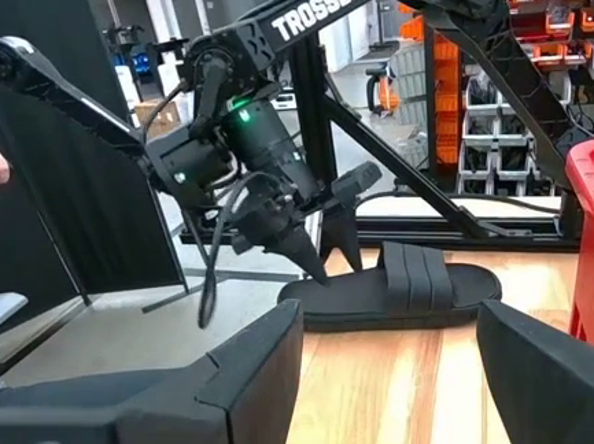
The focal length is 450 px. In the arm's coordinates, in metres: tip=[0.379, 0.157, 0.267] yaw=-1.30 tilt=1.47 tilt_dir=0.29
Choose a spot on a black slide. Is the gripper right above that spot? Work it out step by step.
Black slide: pixel (416, 293)
Where the gripper would land: below the picture
Offset right in the picture ≈ 0.036 m
Offset up in the picture ≈ 0.324 m
Picture right, in the arm's axes = (cos(yaw), sin(yaw)) = (cos(-1.30), sin(-1.30)) = (0.267, -0.964)
Picture up, in the arm's axes = (-sin(yaw), cos(yaw)) = (0.964, 0.267)
Move = offset right * picture right + offset up * picture up = 0.036 * (0.267, -0.964) + 0.324 * (0.964, 0.267) = (0.322, 0.052) m
New position = tip + move = (0.379, 0.157) + (0.322, 0.052) = (0.701, 0.209) m
Distance to move = sqrt(0.322^2 + 0.052^2) = 0.326 m
Lined up (within 0.02 m)? 0.326 >= 0.02, so no
